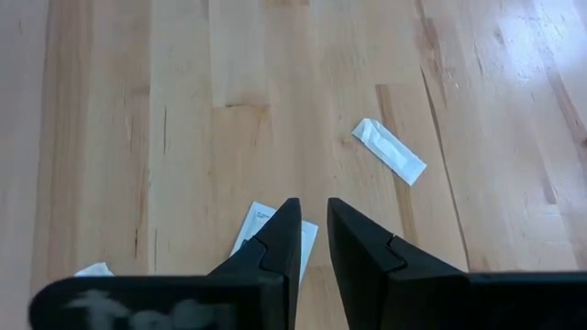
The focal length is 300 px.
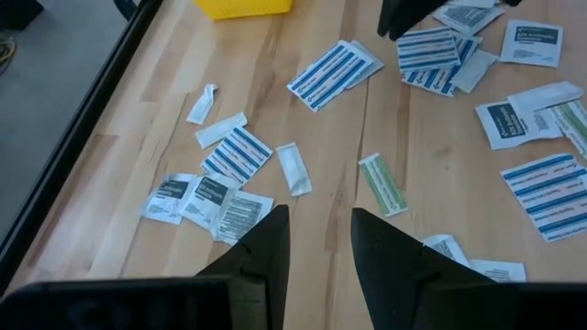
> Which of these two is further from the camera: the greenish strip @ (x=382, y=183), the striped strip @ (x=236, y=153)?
The striped strip.
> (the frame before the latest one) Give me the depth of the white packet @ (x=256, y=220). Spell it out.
Twenty-one centimetres.
